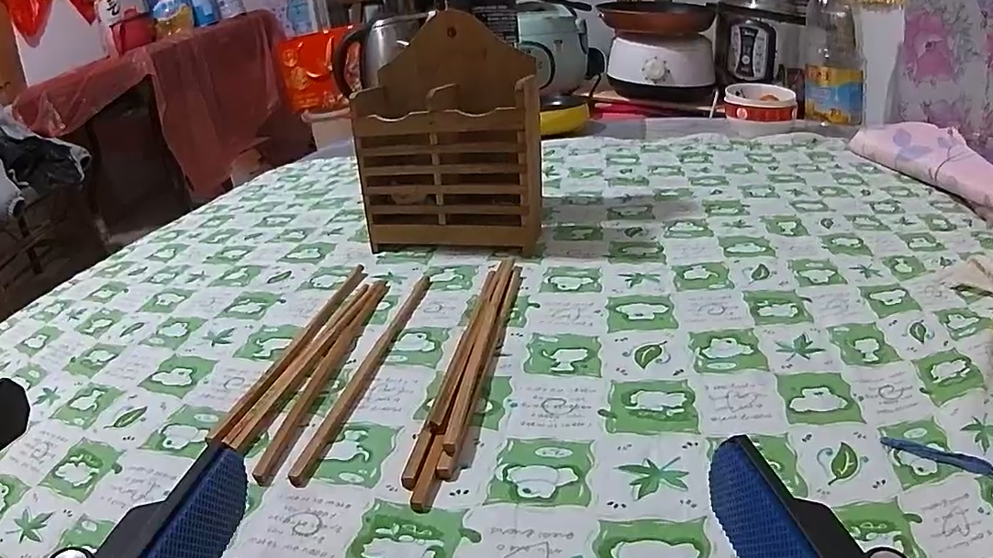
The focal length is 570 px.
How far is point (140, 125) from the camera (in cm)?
192.1
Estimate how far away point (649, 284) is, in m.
0.382
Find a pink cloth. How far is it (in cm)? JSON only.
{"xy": [924, 142], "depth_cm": 52.4}
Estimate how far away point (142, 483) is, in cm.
23.3
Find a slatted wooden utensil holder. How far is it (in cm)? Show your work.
Pixel: (444, 134)
Edges: (353, 134), (538, 130)
Size in the image = √((538 − 353)² + (134 − 130)²) = 185 px
Real size ≈ 15.1 cm
Distance = focal length × real size ÷ size in the image = 570 × 15.1 ÷ 185 = 46.5 cm
